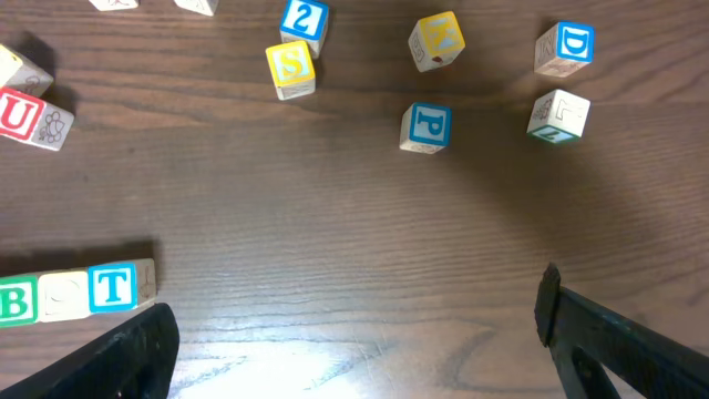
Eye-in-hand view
Looking through the wrist camera, the vertical separation between the gripper's forward line and the green-faced cube near (559, 112) is 1.7 centimeters up.
For the fingers to line up with the green-faced cube near (559, 112), the hand should shift 16.0 centimeters to the right.
The sideways and vertical offset from the gripper's axis to the yellow-topped cube near (289, 55) is 4.5 centimeters to the left and 5.7 centimeters up.
Only counting the approach direction, the yellow-topped cube near (289, 55) is forward of the fingertip plane by 20.3 centimeters.
